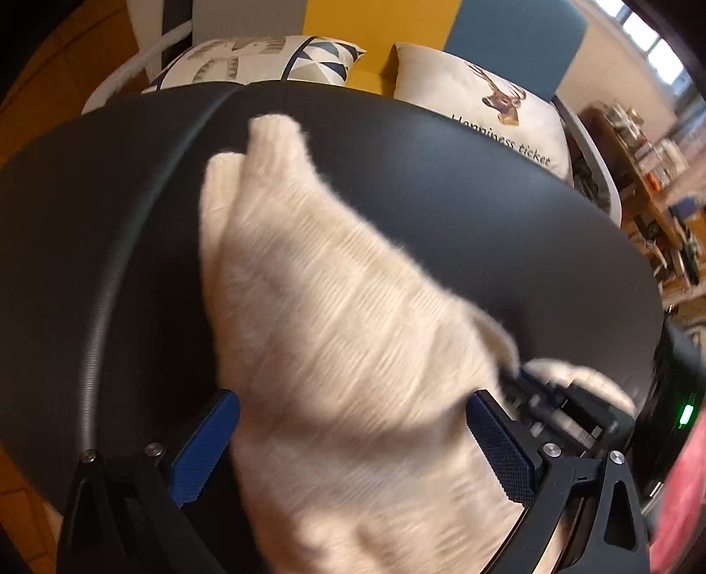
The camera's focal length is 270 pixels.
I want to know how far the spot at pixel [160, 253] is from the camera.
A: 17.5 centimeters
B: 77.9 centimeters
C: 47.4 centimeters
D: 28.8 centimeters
A
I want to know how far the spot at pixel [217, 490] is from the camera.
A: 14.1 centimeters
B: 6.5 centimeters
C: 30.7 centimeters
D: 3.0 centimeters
A
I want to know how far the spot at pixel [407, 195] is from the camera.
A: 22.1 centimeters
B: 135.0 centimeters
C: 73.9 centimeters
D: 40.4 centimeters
A
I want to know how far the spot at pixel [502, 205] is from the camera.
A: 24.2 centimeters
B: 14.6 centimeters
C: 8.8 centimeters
A
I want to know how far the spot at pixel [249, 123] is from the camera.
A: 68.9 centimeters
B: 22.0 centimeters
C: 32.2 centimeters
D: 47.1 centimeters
B
